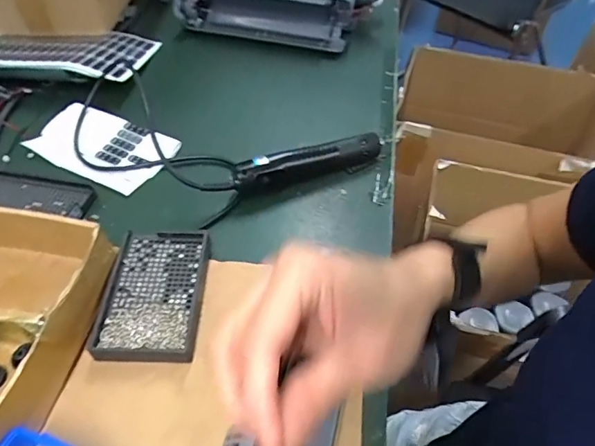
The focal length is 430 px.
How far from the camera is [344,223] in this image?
1.666 ft

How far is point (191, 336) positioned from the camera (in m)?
0.396

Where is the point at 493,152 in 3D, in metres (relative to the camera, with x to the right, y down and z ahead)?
(0.449, -0.162, 0.986)

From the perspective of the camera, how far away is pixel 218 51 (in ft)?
2.918

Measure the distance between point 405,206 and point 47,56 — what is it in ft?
2.374

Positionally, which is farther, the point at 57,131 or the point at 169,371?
the point at 57,131

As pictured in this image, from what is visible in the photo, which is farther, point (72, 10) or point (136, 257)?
point (72, 10)

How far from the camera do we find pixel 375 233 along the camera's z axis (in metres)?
0.499

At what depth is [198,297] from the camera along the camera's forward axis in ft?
1.391

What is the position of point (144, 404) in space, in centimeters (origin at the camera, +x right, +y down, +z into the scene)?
(-13.0, 15.4, 36.7)

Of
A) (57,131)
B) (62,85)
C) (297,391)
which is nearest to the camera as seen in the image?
(297,391)

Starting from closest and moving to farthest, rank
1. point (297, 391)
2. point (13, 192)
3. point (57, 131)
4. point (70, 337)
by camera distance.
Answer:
point (297, 391) < point (70, 337) < point (13, 192) < point (57, 131)

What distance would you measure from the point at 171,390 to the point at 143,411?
26 millimetres

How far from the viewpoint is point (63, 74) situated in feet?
2.119

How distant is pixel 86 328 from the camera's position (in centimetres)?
39.3

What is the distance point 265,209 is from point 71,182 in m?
0.241

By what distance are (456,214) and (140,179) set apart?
67.5 centimetres

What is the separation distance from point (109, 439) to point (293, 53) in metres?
0.695

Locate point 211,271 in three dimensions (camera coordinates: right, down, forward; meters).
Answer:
(-0.090, 0.050, 0.451)

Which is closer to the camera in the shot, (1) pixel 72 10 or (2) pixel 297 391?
(2) pixel 297 391

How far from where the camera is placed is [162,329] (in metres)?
0.397

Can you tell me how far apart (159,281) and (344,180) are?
0.861 ft

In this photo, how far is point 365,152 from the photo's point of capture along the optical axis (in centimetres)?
56.2
